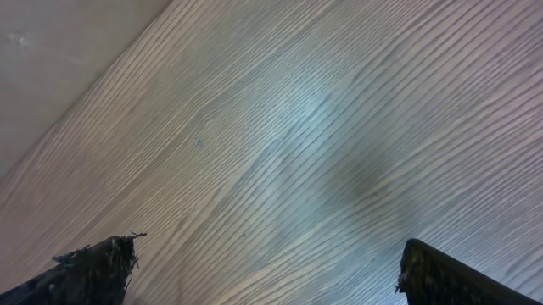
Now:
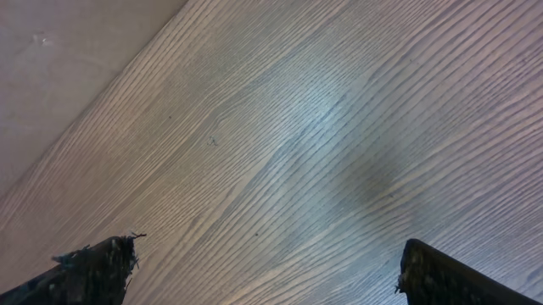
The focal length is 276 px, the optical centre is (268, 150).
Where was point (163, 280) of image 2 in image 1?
[150, 284]
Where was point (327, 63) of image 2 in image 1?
[312, 64]
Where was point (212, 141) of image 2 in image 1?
[198, 141]
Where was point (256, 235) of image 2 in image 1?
[244, 235]
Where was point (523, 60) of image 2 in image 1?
[500, 61]
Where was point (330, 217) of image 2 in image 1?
[317, 216]
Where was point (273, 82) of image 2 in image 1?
[259, 82]
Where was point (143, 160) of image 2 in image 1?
[128, 162]
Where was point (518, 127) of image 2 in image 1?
[497, 125]
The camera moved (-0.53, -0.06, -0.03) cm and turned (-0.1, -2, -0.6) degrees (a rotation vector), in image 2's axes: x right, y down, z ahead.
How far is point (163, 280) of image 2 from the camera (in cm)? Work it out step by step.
In image 1: (150, 284)
Lens distortion: small
Without the rotation = (150, 284) rotated by (0.1, 2, 0.6) degrees = (160, 280)
Shift in x = 160 − 163 = -3 px, too small to triangulate
Estimated depth ≈ 41.4 cm
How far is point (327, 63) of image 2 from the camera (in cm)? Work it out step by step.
In image 1: (312, 64)
Lens distortion: small
Without the rotation = (312, 64) rotated by (0.1, 2, 0.6) degrees = (323, 63)
Shift in x = 323 − 327 = -4 px, too small to triangulate
Estimated depth ≈ 35.2 cm
